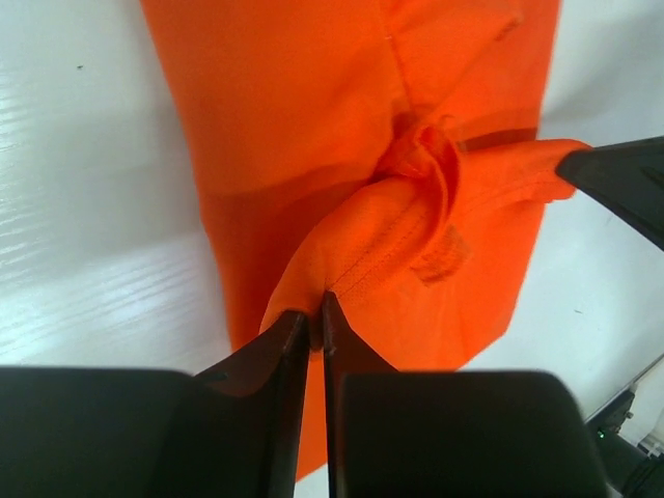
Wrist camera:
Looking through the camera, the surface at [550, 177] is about 21.8 cm away.
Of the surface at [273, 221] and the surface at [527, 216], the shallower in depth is the surface at [273, 221].
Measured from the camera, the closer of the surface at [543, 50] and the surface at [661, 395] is the surface at [543, 50].
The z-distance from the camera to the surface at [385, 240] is 17.1 cm.
